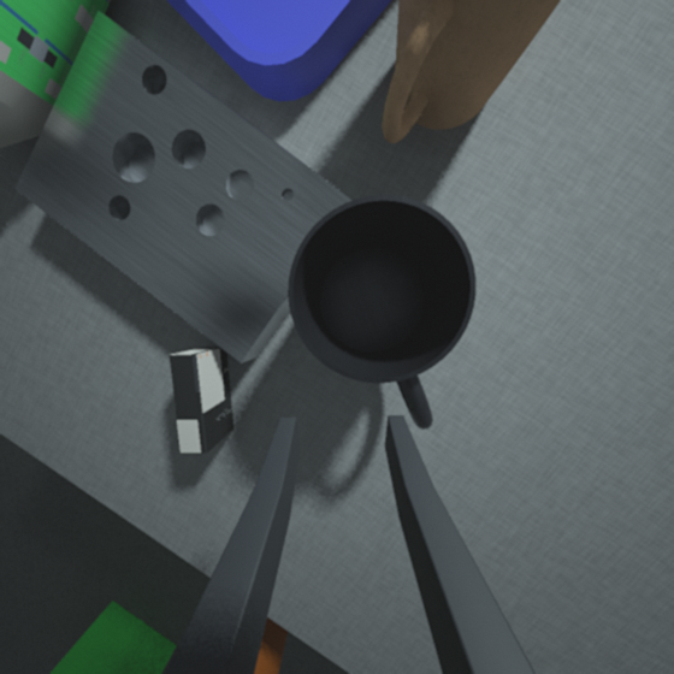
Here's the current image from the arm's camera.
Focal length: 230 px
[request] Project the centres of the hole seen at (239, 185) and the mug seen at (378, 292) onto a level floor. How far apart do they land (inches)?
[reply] 4.6
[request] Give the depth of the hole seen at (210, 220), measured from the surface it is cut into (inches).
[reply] 0.3
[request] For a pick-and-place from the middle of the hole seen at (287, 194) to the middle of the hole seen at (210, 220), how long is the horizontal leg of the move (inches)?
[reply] 2.2
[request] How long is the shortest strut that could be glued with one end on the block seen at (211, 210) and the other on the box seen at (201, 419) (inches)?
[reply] 0.3
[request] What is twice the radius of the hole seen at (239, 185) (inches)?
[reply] 0.8
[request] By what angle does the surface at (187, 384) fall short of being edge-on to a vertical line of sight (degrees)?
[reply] 90
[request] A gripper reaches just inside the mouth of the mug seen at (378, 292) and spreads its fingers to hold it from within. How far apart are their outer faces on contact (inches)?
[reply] 3.1
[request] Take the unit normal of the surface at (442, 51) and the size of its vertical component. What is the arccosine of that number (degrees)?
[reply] 86
